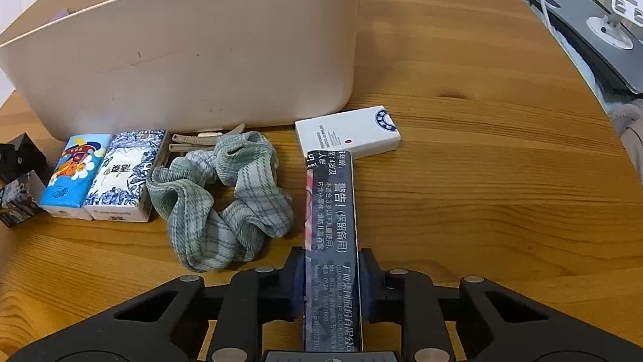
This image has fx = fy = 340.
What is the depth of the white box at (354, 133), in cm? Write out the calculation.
Actual span ≈ 6.0 cm
Edge pixels: (300, 144), (395, 126)
Span in the image = sqrt((395 - 300)^2 + (144 - 126)^2) = 97 px
Distance = focal length * actual span / span in the image = 340 * 6.0 / 97 = 21.0 cm
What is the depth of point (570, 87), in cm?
26.1
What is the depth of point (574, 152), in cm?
21.1
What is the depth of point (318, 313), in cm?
10.9
